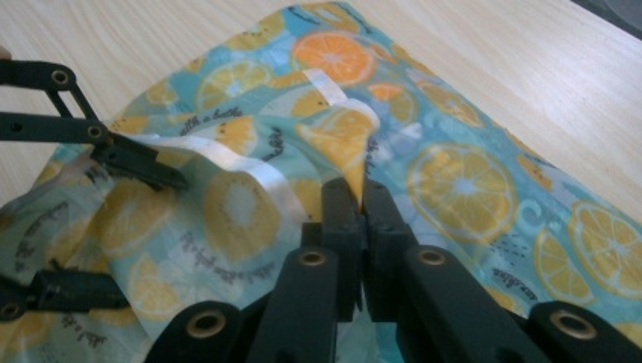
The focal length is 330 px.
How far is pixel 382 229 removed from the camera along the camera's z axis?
0.08 meters

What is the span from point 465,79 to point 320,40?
0.12 meters

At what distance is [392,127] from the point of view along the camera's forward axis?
0.559 feet

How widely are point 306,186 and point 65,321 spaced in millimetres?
124

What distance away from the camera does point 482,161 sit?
0.16m

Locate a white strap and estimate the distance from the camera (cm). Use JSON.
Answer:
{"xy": [250, 171], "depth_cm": 13.9}

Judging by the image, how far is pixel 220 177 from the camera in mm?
149

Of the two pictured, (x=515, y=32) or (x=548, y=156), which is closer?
(x=548, y=156)

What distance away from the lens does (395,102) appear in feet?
0.58

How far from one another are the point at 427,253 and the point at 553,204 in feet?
0.40

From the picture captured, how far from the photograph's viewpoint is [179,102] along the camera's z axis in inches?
7.92

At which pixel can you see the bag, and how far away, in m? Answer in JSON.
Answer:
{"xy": [455, 182], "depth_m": 0.158}

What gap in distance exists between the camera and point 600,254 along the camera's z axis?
0.15 metres

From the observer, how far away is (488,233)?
148mm

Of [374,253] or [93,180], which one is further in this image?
[93,180]

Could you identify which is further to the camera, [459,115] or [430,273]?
[459,115]

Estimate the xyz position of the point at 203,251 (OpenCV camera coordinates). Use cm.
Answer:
(-5.0, 3.0, 14.3)

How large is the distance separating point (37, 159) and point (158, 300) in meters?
0.19

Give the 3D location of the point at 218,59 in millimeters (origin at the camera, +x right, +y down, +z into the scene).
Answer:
(-64, -79, 209)
